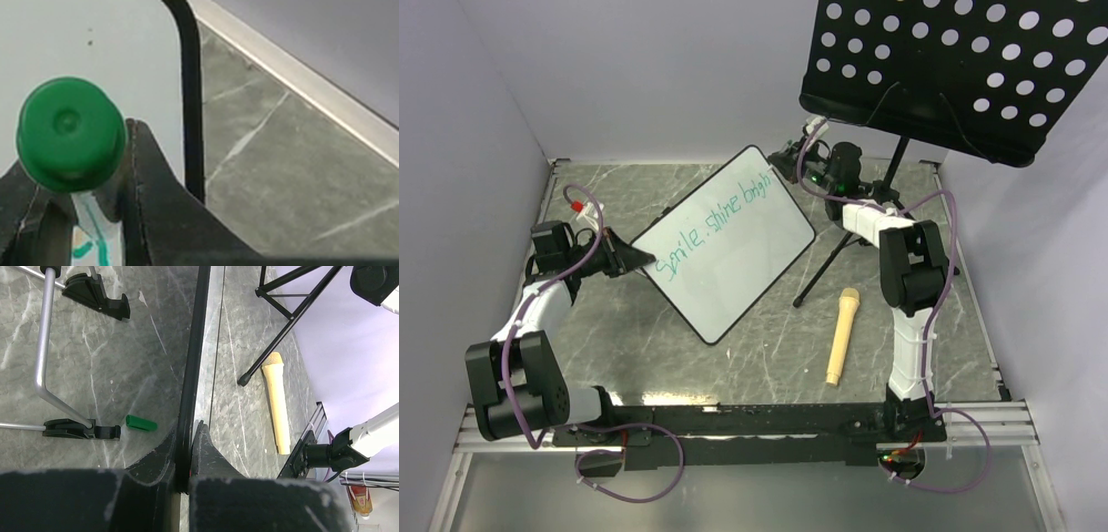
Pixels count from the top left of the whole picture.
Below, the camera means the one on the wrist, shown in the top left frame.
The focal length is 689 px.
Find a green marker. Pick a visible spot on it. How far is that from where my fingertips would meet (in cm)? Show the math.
Where the fingertips would meet: pixel (99, 139), depth ≈ 14.9 cm
Green marker: pixel (70, 133), depth ≈ 9.4 cm
Ahead = object depth − fingertip depth = 9.4 − 14.9 = -5.5 cm
Right of the fingertips ≈ -0.2 cm
Down from the fingertips ≈ -0.8 cm
Distance = √(ahead² + right² + down²) = √((-5.5)² + (-0.2)² + (-0.8)²) = 5.6 cm
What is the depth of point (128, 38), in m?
0.205
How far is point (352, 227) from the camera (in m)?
0.354
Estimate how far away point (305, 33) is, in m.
0.435
